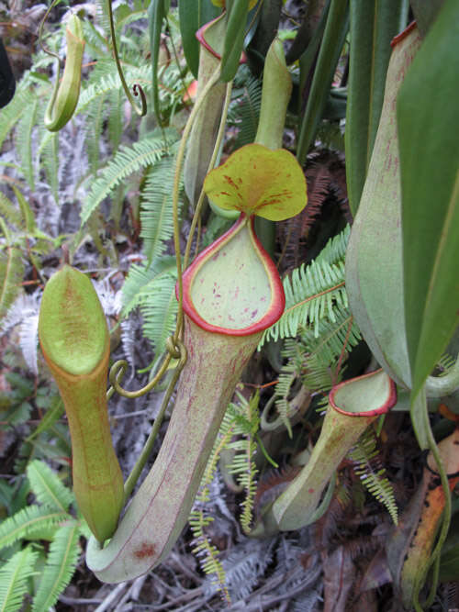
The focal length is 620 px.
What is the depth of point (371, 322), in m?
0.254
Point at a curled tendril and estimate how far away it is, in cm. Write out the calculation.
Pixel: (158, 419)
Endpoints: (127, 500), (182, 342)
Span in pixels = √((182 − 127)² + (500 − 342)²) = 167 px
Actual span ≈ 8.7 cm
Distance from the camera = focal length × actual span / span in pixels = 620 × 8.7 / 167 = 32.3 cm
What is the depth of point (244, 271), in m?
0.340
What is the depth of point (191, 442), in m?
0.316
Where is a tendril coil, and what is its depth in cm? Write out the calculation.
Pixel: (122, 368)
Endpoints: (106, 392), (185, 350)
Span in pixels = √((185 − 106)² + (392 − 350)²) = 89 px
Actual span ≈ 4.6 cm
Distance from the camera = focal length × actual span / span in pixels = 620 × 4.6 / 89 = 32.0 cm
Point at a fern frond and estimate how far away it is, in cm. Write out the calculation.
Pixel: (246, 452)
Endpoints: (244, 397), (246, 531)
Span in pixels = √((246 − 244)² + (531 − 397)²) = 134 px
Actual span ≈ 10.7 cm
Distance from the camera = focal length × actual span / span in pixels = 620 × 10.7 / 134 = 49.5 cm
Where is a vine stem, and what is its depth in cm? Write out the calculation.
Pixel: (175, 195)
Endpoints: (175, 341), (217, 69)
Span in pixels = √((217 − 175)² + (341 − 69)²) = 275 px
Actual span ≈ 14.5 cm
Distance from the camera = focal length × actual span / span in pixels = 620 × 14.5 / 275 = 32.7 cm
